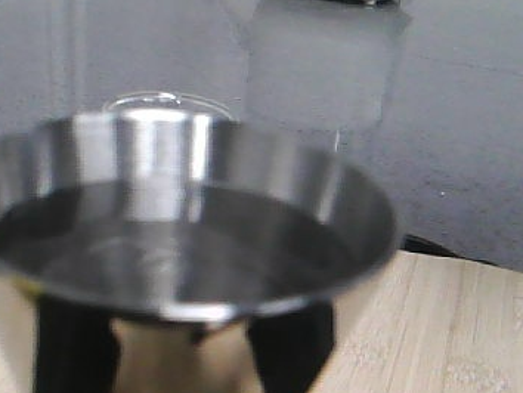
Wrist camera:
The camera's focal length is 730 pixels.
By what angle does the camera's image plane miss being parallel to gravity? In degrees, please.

25

